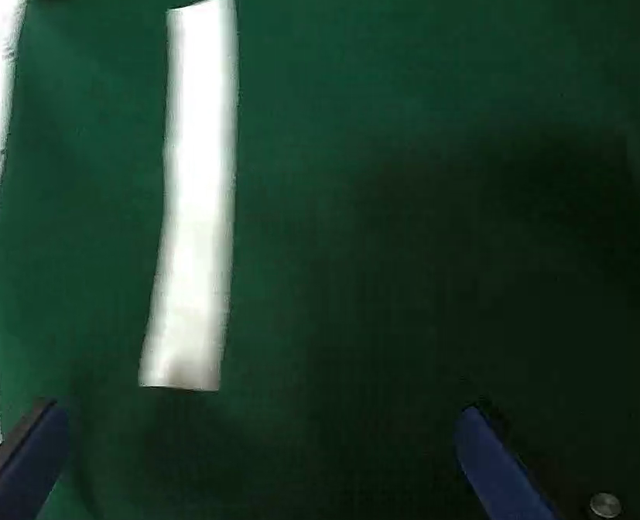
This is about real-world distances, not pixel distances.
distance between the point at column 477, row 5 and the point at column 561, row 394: 5 in
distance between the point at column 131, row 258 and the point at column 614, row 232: 7 in
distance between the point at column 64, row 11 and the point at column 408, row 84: 7 in
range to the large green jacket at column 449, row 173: 6 in
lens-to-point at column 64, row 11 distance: 7 in
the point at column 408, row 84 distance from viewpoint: 6 in
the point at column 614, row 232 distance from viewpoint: 5 in
